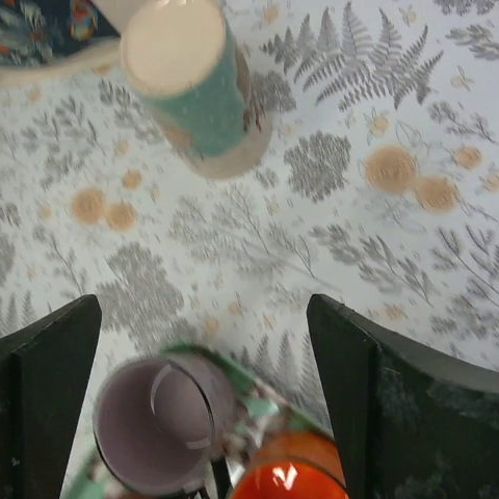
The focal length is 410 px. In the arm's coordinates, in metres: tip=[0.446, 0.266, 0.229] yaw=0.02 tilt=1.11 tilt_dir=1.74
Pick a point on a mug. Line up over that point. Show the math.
Mug: pixel (182, 56)
Spot straight below the gripper: (276, 327)
Gap right in the image: about -0.032 m
Gap up in the image: about 0.162 m
Image right, in the arm's axes = (cos(yaw), sin(yaw)) = (cos(0.02), sin(0.02)) = (1.000, 0.020)
Image up, in the arm's axes = (-sin(yaw), cos(yaw)) = (-0.020, 1.000)
Move = gap right * image right + gap up * image up = -0.032 * (1.000, 0.020) + 0.162 * (-0.020, 1.000) = (-0.035, 0.161) m
Target = tip + move = (0.446, 0.266) + (-0.035, 0.161) = (0.411, 0.427) m
Distance to move = sqrt((-0.035)^2 + 0.161^2) = 0.165 m
Lined up to begin with (within 0.02 m)? 0.165 >= 0.02, so no
